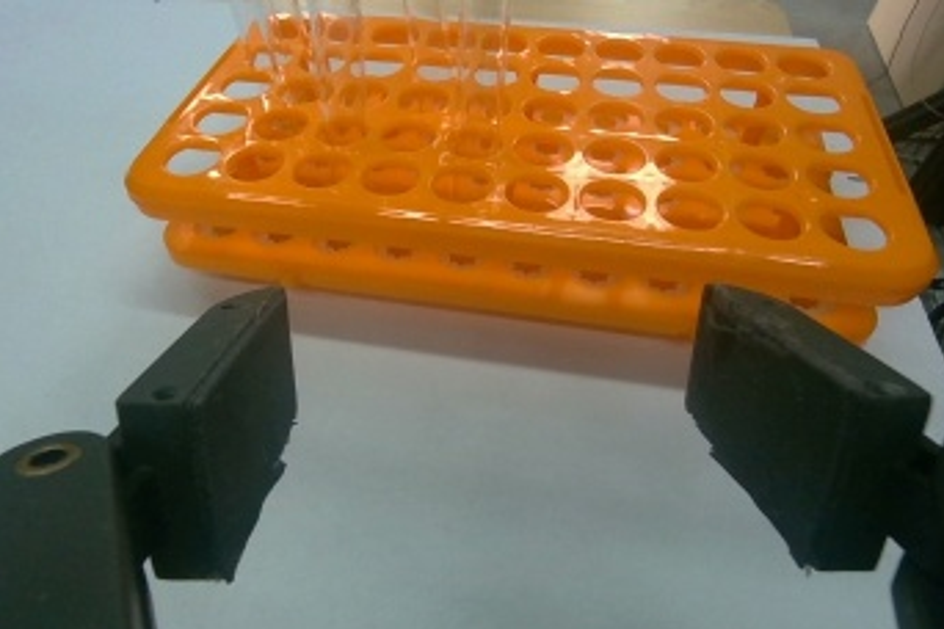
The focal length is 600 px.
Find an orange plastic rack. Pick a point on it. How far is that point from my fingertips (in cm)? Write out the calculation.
Where the fingertips would meet: pixel (496, 377), depth ≈ 11.2 cm
Orange plastic rack: pixel (603, 172), depth ≈ 18.3 cm
Forward = object depth − fingertip depth = 18.3 − 11.2 = 7.1 cm
Right of the fingertips ≈ 3.9 cm
Down from the fingertips ≈ -5.7 cm
Distance = √(forward² + right² + down²) = √(7.1² + 3.9² + (-5.7)²) = 9.9 cm
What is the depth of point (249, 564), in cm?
16.0
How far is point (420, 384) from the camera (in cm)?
19.4
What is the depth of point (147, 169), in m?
0.193
